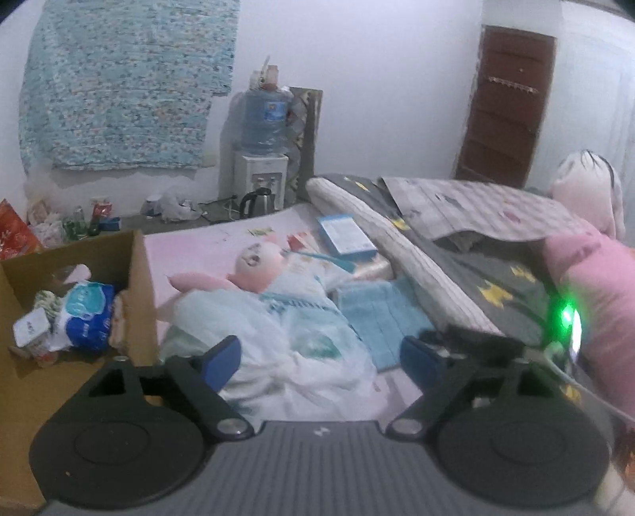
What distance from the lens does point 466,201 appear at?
0.721 meters

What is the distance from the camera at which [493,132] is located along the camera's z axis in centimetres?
200.3

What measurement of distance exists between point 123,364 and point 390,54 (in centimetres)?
230.9

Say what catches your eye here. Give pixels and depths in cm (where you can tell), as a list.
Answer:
- open cardboard box [139,286]: 30.8 cm
- pink bed sheet [191,250]: 55.5 cm
- pink plush doll [258,266]: 42.7 cm
- pink sleeve [603,298]
- water dispenser [262,159]
- flat blue carton [345,234]: 51.8 cm

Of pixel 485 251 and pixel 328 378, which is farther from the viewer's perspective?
pixel 485 251

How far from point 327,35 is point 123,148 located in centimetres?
145.4

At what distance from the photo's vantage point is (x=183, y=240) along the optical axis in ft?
1.936

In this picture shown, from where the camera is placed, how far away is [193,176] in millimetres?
1680

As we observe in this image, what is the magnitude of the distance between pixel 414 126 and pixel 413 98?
239mm

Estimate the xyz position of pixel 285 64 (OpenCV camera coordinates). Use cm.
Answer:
(-22.1, -124.8, 147.1)

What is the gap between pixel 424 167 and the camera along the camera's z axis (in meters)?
2.366

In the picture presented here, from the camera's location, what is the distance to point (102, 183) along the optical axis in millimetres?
1390

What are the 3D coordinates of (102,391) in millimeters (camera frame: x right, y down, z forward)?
(-69, 39, 67)

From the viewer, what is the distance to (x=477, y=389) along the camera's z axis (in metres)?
0.075

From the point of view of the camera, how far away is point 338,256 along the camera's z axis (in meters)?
0.477

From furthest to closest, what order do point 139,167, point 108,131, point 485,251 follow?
point 139,167 > point 108,131 > point 485,251

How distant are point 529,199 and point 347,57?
1487mm

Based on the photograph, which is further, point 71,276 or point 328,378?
point 71,276
